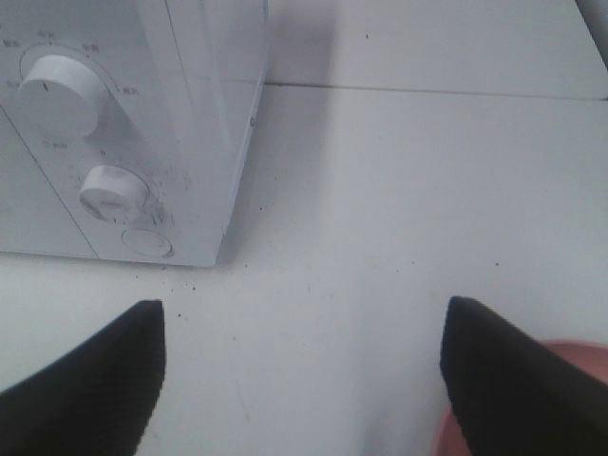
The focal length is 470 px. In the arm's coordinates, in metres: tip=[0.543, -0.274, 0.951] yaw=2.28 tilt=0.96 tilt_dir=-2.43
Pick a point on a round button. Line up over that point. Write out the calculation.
Round button: at (146, 242)
Where the gripper would land: (297, 453)
Offset right in the picture ≈ -0.111 m
Offset up in the picture ≈ 0.135 m
Picture right, in the arm's axes = (cos(yaw), sin(yaw)) = (cos(2.28), sin(2.28)) = (-0.651, 0.759)
Picture up, in the arm's axes = (-sin(yaw), cos(yaw)) = (-0.759, -0.651)
Move = offset right × picture right + offset up × picture up = -0.111 × (-0.651, 0.759) + 0.135 × (-0.759, -0.651) = (-0.030, -0.172) m
Target = tip + move = (0.543, -0.274) + (-0.030, -0.172) = (0.513, -0.446) m
Length of the move = √((-0.030)² + (-0.172)²) = 0.175 m
Lined up before the move (within 0.02 m)? 0.175 ≥ 0.02, so no
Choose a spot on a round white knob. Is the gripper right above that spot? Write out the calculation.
Round white knob: at (64, 95)
Where the gripper would land: (297, 453)
Offset right in the picture ≈ -0.111 m
Offset up in the picture ≈ 0.129 m
Picture right, in the arm's axes = (cos(yaw), sin(yaw)) = (cos(2.28), sin(2.28)) = (-0.651, 0.759)
Picture up, in the arm's axes = (-sin(yaw), cos(yaw)) = (-0.759, -0.651)
Move = offset right × picture right + offset up × picture up = -0.111 × (-0.651, 0.759) + 0.129 × (-0.759, -0.651) = (-0.026, -0.168) m
Target = tip + move = (0.543, -0.274) + (-0.026, -0.168) = (0.517, -0.442) m
Length of the move = √((-0.026)² + (-0.168)²) = 0.170 m
Lined up (within 0.02 m)? 0.170 ≥ 0.02, so no
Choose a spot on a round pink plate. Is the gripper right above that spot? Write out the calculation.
Round pink plate: at (587, 355)
Where the gripper would land: (297, 453)
Offset right in the picture ≈ 0.190 m
Offset up in the picture ≈ 0.053 m
Picture right, in the arm's axes = (cos(yaw), sin(yaw)) = (cos(2.28), sin(2.28)) = (-0.651, 0.759)
Picture up, in the arm's axes = (-sin(yaw), cos(yaw)) = (-0.759, -0.651)
Move = offset right × picture right + offset up × picture up = 0.190 × (-0.651, 0.759) + 0.053 × (-0.759, -0.651) = (-0.164, 0.110) m
Target = tip + move = (0.543, -0.274) + (-0.164, 0.110) = (0.379, -0.164) m
Length of the move = √((-0.164)² + 0.110²) = 0.197 m
Lined up (within 0.02 m)? 0.197 ≥ 0.02, so no
